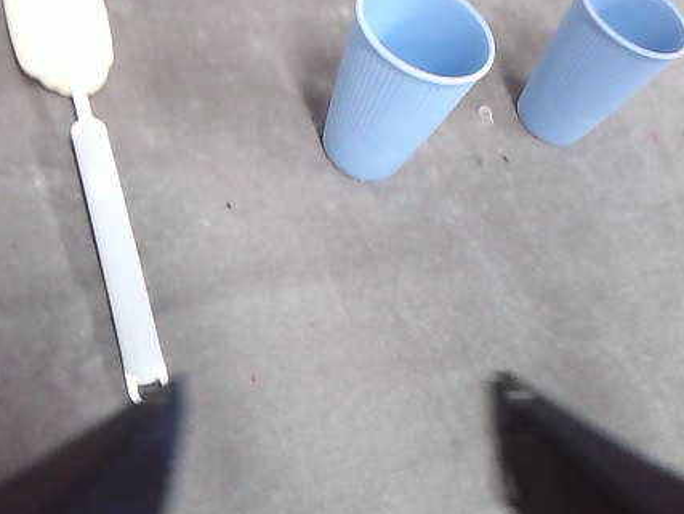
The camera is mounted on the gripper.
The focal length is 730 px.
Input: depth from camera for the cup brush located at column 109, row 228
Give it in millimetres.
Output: 374 mm
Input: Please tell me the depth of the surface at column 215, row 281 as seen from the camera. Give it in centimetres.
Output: 39.8 cm
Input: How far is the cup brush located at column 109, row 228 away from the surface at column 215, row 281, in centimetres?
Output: 6.2 cm
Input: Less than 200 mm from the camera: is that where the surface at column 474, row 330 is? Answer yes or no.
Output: no
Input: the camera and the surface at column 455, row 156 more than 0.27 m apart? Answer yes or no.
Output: yes
